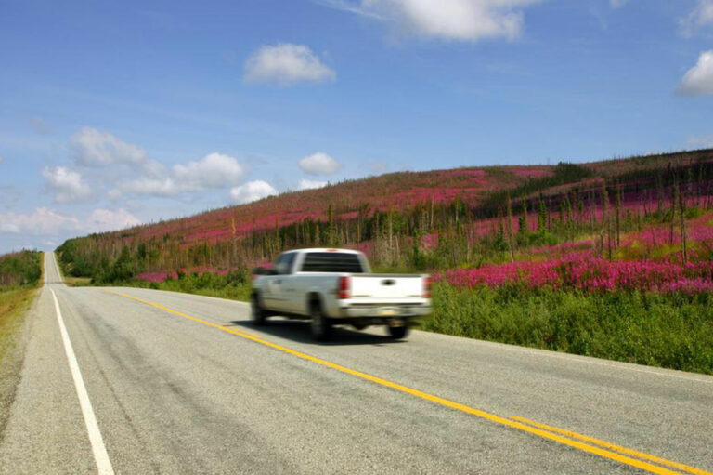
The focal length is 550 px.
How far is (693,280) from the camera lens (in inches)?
473

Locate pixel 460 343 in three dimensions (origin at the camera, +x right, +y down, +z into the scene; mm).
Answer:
(2119, 2147, 11148)

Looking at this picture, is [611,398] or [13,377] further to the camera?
[13,377]

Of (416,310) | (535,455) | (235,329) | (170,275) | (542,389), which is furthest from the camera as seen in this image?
(170,275)

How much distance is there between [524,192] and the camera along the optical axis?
209 ft

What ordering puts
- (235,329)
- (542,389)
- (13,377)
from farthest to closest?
(235,329) → (13,377) → (542,389)

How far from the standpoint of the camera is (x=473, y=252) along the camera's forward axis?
31094 mm

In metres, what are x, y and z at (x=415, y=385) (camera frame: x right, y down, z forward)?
(0.77, 1.93, 7.18)

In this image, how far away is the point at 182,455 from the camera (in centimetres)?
476

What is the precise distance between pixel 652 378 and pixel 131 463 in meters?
6.62

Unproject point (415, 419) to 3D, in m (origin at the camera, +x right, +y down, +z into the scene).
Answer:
(0.60, 1.87, 5.63)

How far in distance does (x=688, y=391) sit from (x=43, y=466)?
7.05 metres

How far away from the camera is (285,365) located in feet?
28.6

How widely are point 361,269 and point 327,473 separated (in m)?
9.40

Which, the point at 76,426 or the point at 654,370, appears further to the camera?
the point at 654,370

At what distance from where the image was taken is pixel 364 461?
177 inches

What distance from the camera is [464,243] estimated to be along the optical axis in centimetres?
3234

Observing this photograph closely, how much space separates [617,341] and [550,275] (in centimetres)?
523

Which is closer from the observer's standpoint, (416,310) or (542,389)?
(542,389)

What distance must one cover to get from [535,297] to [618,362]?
5078 mm

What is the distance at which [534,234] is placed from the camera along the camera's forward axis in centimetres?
3041

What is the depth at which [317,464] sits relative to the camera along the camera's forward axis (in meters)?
4.45

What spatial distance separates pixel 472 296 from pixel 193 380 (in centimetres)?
961
